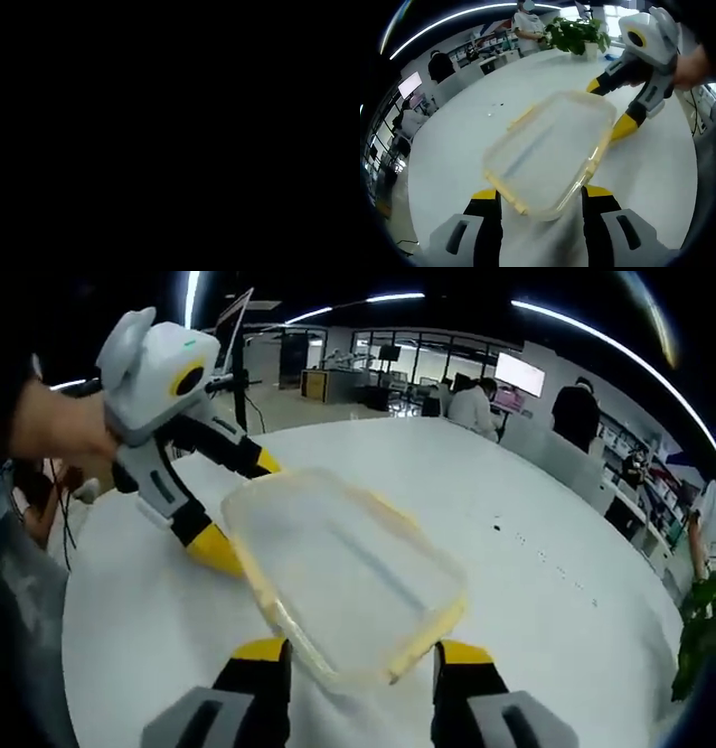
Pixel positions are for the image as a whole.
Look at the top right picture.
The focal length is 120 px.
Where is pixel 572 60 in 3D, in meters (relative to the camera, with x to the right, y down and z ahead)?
(0.188, -0.436, 0.588)

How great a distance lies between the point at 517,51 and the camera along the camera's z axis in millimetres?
2435

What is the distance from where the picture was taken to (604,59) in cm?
56.0

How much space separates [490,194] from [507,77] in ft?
1.97

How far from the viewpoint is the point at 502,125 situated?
275mm

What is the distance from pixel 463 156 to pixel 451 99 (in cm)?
68.6

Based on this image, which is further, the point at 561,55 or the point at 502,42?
the point at 502,42

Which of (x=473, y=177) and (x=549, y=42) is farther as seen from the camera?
(x=549, y=42)

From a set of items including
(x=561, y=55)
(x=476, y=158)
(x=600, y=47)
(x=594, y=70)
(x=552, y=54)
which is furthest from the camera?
(x=552, y=54)

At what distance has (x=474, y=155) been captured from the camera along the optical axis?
0.22m

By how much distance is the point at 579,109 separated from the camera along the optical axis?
20.3 cm

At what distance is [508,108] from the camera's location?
0.32 metres

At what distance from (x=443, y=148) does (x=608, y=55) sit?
950mm

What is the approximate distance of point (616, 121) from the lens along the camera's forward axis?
21.2cm

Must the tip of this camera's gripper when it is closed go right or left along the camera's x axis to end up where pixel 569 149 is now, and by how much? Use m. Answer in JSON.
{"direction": "right", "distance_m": 0.044}

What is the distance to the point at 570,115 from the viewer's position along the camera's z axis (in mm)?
205

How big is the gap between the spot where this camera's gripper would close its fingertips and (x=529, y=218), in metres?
0.07

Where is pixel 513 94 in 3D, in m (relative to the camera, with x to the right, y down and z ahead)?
(-0.097, -0.135, 0.383)

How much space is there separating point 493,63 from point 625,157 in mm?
3574

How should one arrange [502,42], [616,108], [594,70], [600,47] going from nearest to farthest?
[616,108] < [594,70] < [600,47] < [502,42]

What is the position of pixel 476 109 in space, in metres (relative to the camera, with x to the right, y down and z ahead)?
(-0.230, -0.085, 0.373)

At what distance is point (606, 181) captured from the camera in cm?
14.2

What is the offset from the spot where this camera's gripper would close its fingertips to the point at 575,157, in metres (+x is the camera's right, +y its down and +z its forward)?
(0.051, -0.017, 0.034)

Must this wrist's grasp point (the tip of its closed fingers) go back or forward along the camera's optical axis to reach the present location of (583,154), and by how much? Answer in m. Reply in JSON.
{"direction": "forward", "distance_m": 0.036}

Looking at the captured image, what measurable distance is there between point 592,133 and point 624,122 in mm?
65

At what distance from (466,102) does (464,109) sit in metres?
0.07

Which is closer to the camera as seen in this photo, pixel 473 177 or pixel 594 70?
pixel 473 177
